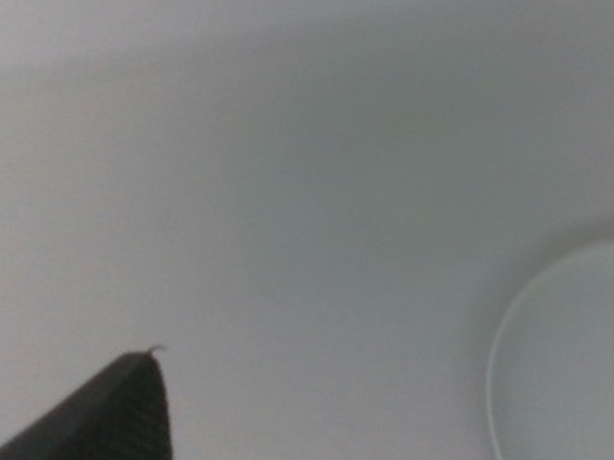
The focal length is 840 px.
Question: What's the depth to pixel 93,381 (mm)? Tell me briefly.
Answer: I'd say 110 mm.

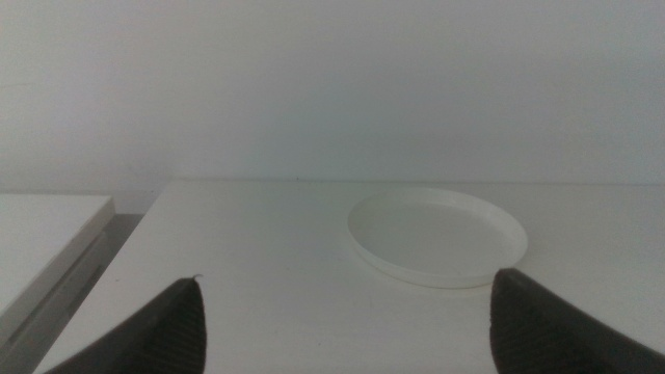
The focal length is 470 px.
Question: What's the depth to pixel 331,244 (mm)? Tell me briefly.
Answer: I'd say 488 mm.

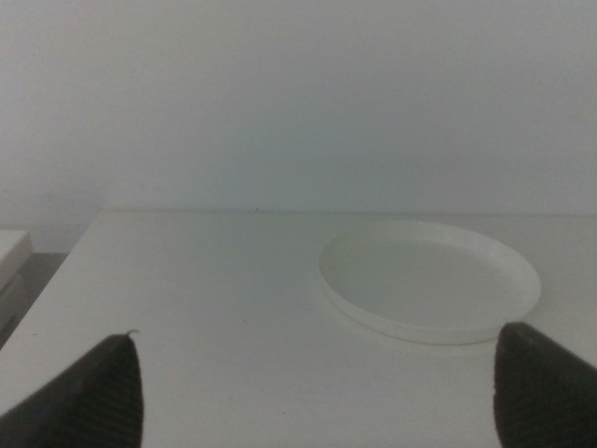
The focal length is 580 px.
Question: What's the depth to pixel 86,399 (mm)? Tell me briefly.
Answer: I'd say 92 mm.

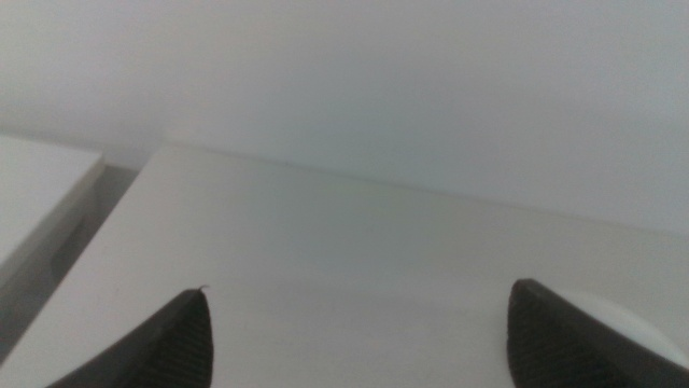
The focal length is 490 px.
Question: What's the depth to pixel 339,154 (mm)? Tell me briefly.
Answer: I'd say 675 mm.

